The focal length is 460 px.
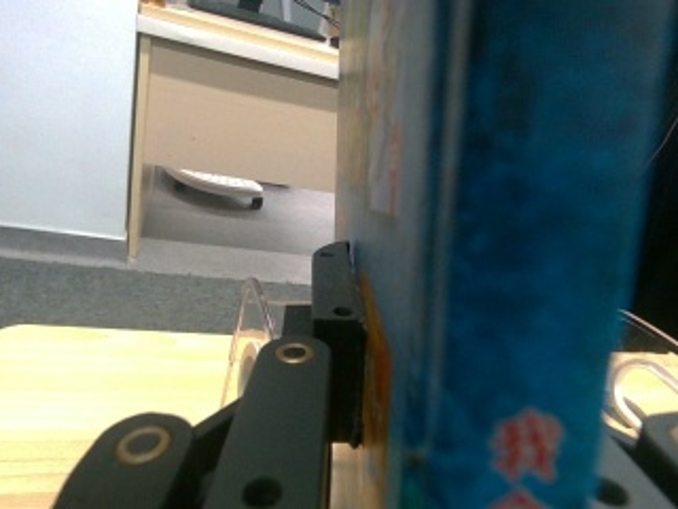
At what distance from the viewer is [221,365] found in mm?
354

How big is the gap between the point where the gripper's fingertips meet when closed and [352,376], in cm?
2.8

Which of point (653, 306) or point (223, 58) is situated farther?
point (653, 306)

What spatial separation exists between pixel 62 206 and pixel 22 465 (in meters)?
1.213

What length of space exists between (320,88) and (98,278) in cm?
83.5

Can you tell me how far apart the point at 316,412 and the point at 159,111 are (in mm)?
1326

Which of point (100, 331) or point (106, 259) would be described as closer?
point (100, 331)

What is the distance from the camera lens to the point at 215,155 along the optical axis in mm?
1335

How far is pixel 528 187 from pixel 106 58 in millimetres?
1301

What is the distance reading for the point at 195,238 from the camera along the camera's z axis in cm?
161.0

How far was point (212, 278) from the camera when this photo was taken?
1435mm

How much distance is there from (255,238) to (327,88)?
26.06 inches

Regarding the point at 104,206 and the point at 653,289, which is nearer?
the point at 104,206

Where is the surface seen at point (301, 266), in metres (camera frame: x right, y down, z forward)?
(-0.136, 0.042, 1.656)

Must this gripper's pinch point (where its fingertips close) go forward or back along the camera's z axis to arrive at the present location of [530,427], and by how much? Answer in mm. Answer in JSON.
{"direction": "back", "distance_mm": 63}

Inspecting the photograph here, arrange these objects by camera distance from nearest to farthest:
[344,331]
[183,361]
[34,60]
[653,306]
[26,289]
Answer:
[344,331], [183,361], [34,60], [26,289], [653,306]

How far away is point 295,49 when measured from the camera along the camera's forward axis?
4.058 ft

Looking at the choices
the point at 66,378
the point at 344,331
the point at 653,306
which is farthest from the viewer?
the point at 653,306

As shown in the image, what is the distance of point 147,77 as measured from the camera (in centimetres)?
116.7

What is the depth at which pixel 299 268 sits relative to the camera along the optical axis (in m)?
1.631

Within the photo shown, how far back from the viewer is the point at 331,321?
0.091 m

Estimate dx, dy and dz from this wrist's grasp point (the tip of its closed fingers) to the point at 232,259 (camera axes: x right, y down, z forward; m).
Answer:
(-0.375, 0.012, 1.449)

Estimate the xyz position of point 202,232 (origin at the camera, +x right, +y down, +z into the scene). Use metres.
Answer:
(-0.502, -0.082, 1.659)

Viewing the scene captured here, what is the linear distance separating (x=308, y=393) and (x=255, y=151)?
53.14 inches

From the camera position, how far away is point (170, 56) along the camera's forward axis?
1155 millimetres

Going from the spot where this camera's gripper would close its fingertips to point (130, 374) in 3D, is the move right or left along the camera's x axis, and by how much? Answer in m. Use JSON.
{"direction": "left", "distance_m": 0.155}

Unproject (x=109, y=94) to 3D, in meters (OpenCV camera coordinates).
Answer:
(-0.591, -0.411, 1.145)
